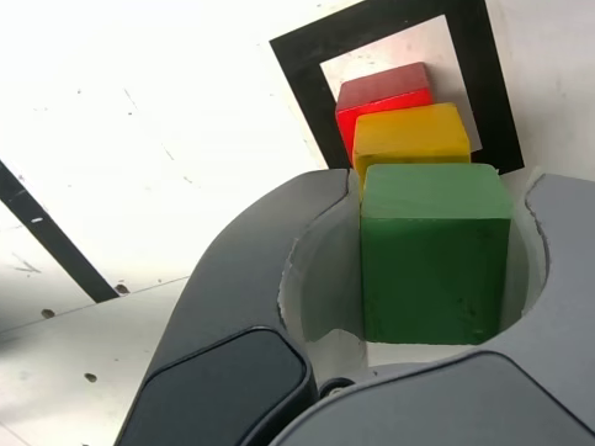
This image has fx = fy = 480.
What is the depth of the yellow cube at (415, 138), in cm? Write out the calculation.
Actual size ~ 4.0 cm
Opposite edges: (354, 150), (463, 129)
Apparent size = sqrt((463 - 354)**2 + (150 - 129)**2) = 111 px
Depth = focal length * actual size / apparent size = 480 * 4.0 / 111 = 17.3 cm
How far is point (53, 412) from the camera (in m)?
0.394
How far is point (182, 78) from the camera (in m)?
0.236
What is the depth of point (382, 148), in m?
0.168
